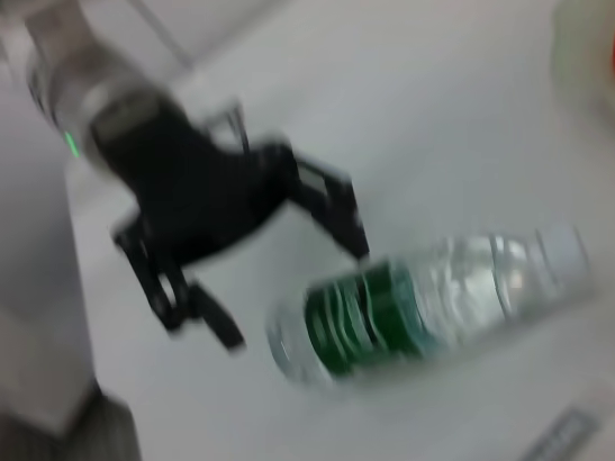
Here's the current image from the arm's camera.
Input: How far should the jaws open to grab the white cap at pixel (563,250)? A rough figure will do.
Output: 2 centimeters.
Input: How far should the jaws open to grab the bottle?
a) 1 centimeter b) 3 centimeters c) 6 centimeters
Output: c)
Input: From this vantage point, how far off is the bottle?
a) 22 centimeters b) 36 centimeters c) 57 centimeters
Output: b)
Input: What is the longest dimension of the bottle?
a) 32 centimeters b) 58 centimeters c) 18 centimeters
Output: c)
